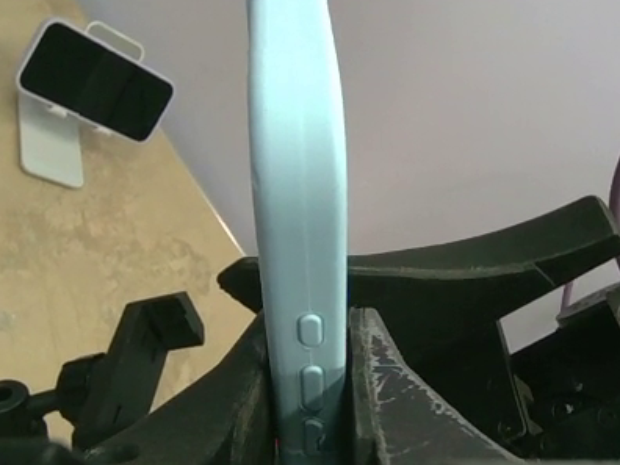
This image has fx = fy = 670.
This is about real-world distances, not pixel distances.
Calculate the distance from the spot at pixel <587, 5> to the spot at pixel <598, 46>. 4.5 cm.
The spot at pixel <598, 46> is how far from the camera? 69.3 cm.
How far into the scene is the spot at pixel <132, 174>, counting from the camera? 77.3 cm.
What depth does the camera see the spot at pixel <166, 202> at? 80.1 cm.
